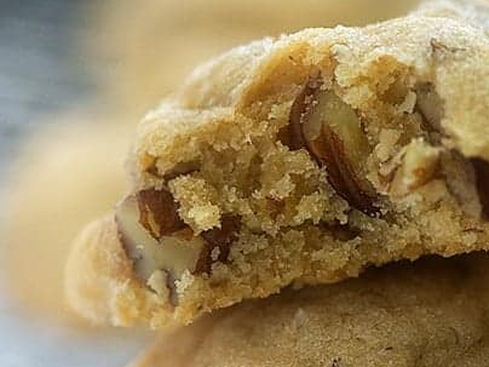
* **the broken cookie half distance from lens (cm):** 18.0
* **the nut fragment on surface at (x=333, y=143) distance from lens (cm):** 18.0
* **the nut fragment on surface at (x=333, y=143) long side (cm):** 1.4
* **the nut fragment on surface at (x=333, y=143)–the broken cookie half at (x=363, y=160) distance (cm):** 0.3
